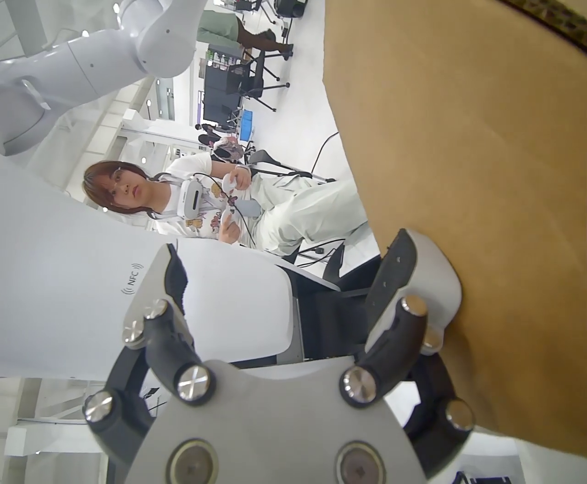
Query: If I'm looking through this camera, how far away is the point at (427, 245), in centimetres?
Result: About 8.5 centimetres
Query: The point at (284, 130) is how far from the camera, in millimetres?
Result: About 2770 millimetres
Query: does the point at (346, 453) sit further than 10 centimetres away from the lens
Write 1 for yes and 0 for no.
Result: 0
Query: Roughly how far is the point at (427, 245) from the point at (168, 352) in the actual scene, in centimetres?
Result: About 10.0 centimetres
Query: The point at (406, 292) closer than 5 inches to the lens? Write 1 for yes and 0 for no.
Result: 1
